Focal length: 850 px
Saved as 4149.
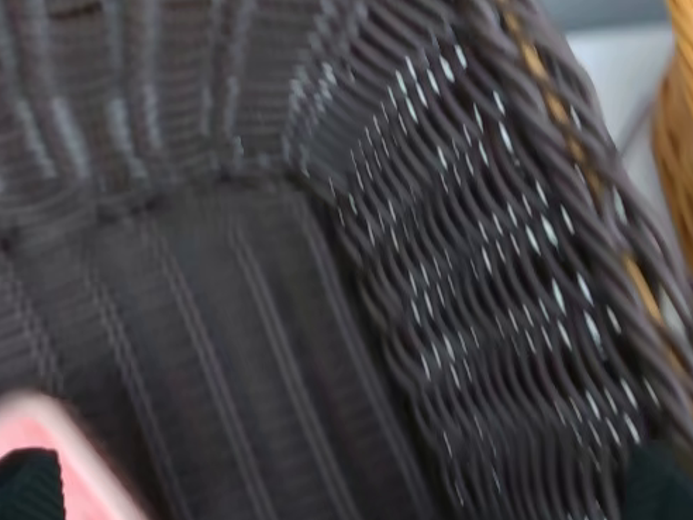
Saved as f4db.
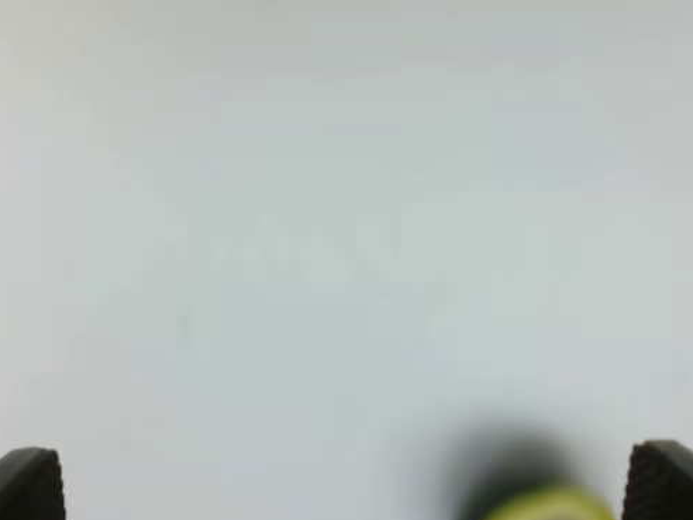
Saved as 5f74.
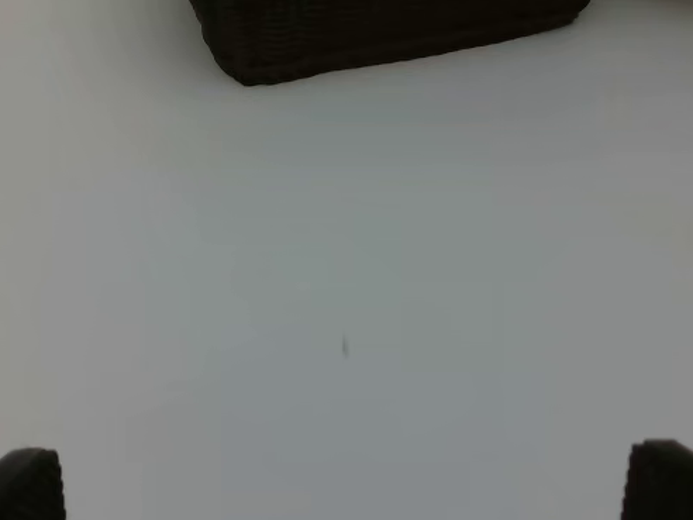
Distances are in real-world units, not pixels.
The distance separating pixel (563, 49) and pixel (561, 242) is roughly 0.158 meters.
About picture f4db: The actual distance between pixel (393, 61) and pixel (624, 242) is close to 0.105 meters.
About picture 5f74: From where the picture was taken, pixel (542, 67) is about 0.536 meters away.
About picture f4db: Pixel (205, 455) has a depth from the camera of 0.305 meters.
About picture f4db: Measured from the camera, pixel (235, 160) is 0.265 meters away.
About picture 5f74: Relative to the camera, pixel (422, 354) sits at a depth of 0.403 meters.
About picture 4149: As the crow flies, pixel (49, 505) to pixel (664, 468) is 0.080 meters.
